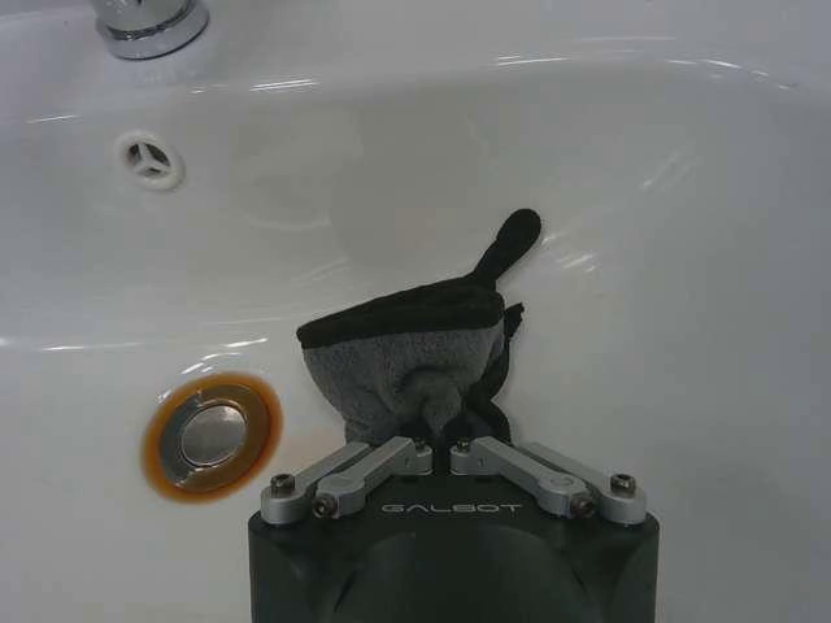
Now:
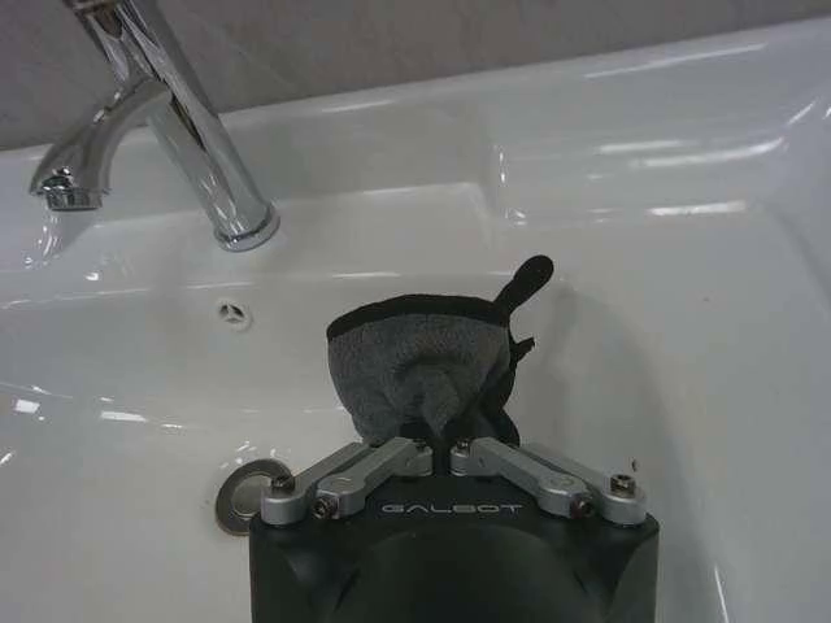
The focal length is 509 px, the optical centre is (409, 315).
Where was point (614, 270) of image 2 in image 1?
out of view
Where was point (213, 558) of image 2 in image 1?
[166, 527]
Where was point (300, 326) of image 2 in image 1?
[264, 174]
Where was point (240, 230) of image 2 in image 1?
[146, 22]
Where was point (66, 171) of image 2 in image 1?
out of view
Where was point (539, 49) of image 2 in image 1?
out of view
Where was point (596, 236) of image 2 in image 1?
out of view
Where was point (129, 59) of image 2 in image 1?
out of view
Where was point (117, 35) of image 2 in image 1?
out of view
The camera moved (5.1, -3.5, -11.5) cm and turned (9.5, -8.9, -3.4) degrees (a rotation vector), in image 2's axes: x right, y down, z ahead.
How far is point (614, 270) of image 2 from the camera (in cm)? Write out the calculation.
Same point in image 1: out of view, so can't triangulate
Depth by eye: about 28.1 cm
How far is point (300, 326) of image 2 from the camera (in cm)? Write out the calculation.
Same point in image 1: (264, 174)
Lens distortion: small
Corrected for the turn = (264, 174) rotated by (-9.5, 8.9, 3.4) degrees = (355, 259)
Parallax in y = 259 - 326 = -67 px
Pixels from centre = 259 - 315 = -56 px
Depth = (focal length * move down - pixels from centre * move ahead) / parallax = (509 * (-3.5) - (-56) * (-11.5)) / (-67) = (-1781.5 - 644) / (-67) = -2425.5 / (-67) = 36.2 cm
